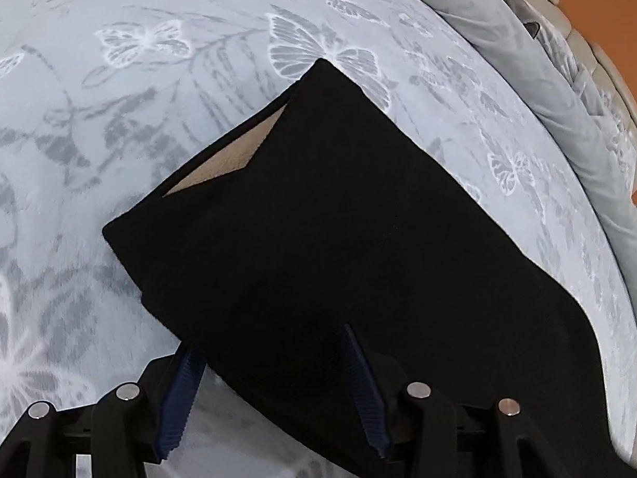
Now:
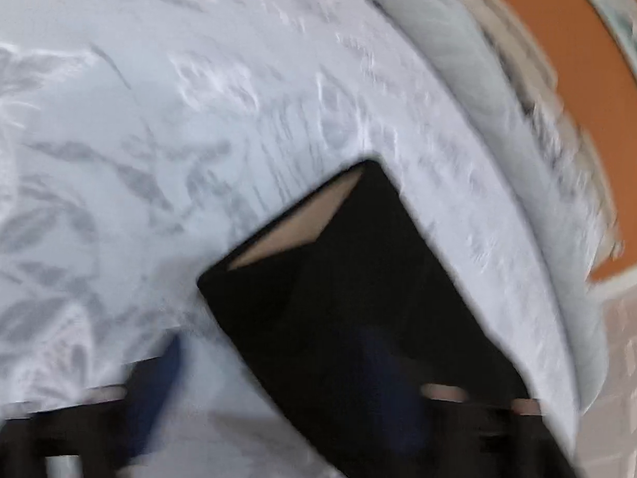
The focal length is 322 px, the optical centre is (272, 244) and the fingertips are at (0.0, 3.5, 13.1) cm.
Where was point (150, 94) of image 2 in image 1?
[72, 68]
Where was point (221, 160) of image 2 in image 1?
[145, 106]
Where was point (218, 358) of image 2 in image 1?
[142, 314]
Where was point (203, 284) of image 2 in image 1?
[108, 232]
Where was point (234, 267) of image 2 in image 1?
[142, 208]
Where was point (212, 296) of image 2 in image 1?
[117, 243]
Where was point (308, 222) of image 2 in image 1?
[242, 145]
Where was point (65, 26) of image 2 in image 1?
[0, 39]
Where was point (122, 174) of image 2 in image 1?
[41, 144]
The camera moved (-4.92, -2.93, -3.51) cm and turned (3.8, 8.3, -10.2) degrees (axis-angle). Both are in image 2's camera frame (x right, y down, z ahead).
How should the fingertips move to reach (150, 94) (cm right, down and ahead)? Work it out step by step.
Match in image 1: (72, 68)
Lens distortion: too large to triangulate
Depth by eye ≈ 17.7 cm
Right of the camera ≈ -7.7 cm
Down from the camera ≈ -9.5 cm
Offset = (right, down, depth) - fingertips = (-7.7, -9.5, 17.7) - (0.0, 3.5, 13.1) = (-7.7, -13.0, 4.6) cm
Is that point where the fingertips would close? no
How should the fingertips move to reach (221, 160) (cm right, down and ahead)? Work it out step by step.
Match in image 1: (145, 106)
Lens distortion: too large to triangulate
Depth by eye ≈ 18.9 cm
Right of the camera ≈ -3.1 cm
Down from the camera ≈ -5.1 cm
Offset = (right, down, depth) - fingertips = (-3.1, -5.1, 18.9) - (0.0, 3.5, 13.1) = (-3.1, -8.6, 5.8) cm
Is that point where the fingertips would close? no
